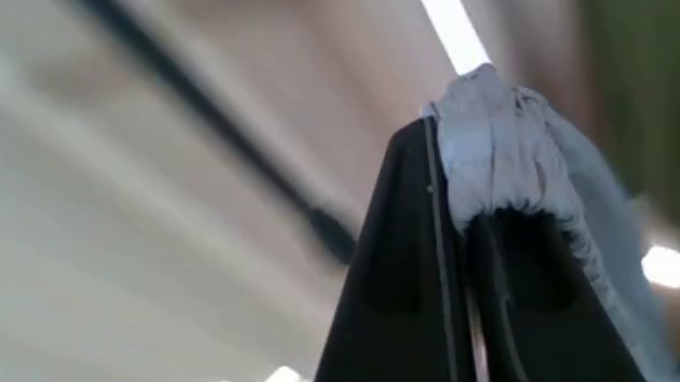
What's the range from the camera to the spot at x=51, y=163? (in millimetres) Reply in plain English.
The distance from the camera to the spot at x=51, y=163 comes out to 669 mm.
What's the camera depth reading for the spot at x=6, y=4? (in millimetres) Reply in plain English.
The estimated depth of the spot at x=6, y=4 from the camera is 499 mm.
Find the distance between the spot at x=393, y=79 and the spot at x=283, y=305. (in millimetres) Reply in plain English.
The direct distance between the spot at x=393, y=79 and the spot at x=283, y=305 works out to 530 mm.
